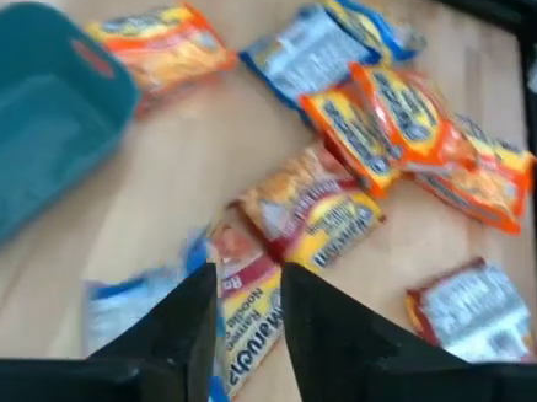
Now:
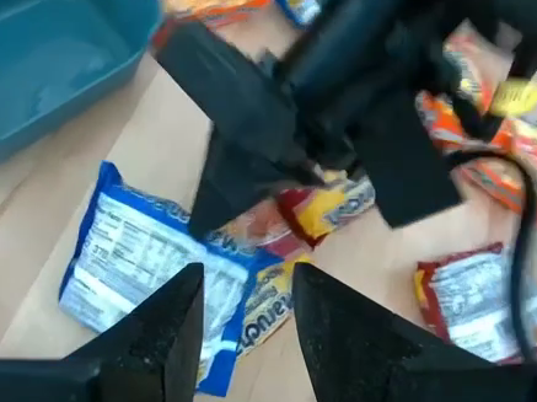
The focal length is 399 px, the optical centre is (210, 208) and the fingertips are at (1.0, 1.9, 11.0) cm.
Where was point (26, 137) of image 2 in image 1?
[23, 222]
